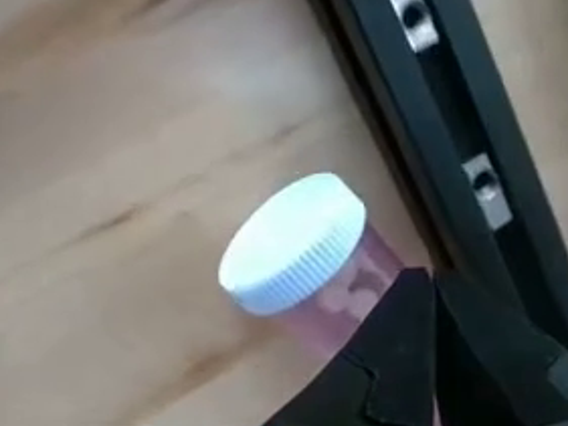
Could you tell me the width of the white cap?
Answer: roughly 1.8 cm
Estimate the distance between the camera and the white cap.
Answer: roughly 11.5 cm
